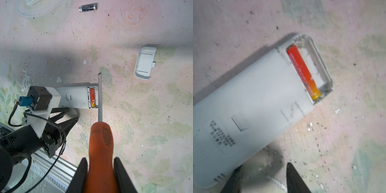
The z-distance from the camera to the remote located at <240, 117> is 2.8 in.
In the depth comparison of the surface at <358, 150> and the surface at <232, 118>, the closer one is the surface at <232, 118>.
In camera coordinates, the surface at <383, 35> has a depth of 5.3 in.
Relative to the camera, the surface at <306, 102> sits at a depth of 3.6 in.
